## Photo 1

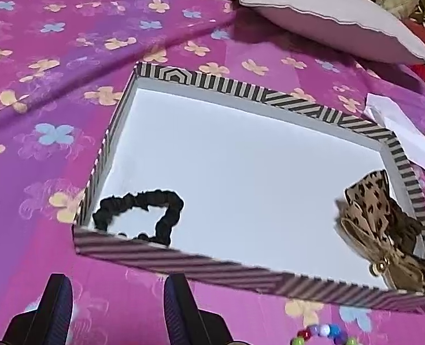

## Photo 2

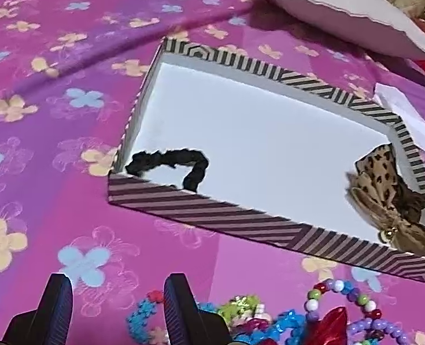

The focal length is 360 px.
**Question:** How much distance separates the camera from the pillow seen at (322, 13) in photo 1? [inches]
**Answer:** 20.5 in

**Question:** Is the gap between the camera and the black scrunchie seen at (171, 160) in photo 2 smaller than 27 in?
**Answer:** yes

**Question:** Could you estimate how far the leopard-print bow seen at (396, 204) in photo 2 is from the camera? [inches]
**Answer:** 13.1 in

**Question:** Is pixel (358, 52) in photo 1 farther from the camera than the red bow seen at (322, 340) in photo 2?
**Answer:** yes

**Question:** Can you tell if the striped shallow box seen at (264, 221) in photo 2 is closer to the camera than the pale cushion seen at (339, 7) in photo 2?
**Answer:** yes

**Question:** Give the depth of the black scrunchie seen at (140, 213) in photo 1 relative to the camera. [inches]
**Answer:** 11.0 in

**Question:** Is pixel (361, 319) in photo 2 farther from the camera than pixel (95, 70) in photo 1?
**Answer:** no

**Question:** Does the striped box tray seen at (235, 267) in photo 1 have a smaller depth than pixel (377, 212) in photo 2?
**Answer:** yes

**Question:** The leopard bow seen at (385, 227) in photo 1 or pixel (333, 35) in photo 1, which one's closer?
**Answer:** the leopard bow seen at (385, 227) in photo 1

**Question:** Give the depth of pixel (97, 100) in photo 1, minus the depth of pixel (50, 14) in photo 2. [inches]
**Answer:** -3.7 in

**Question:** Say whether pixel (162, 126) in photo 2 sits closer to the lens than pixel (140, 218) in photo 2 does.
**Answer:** no

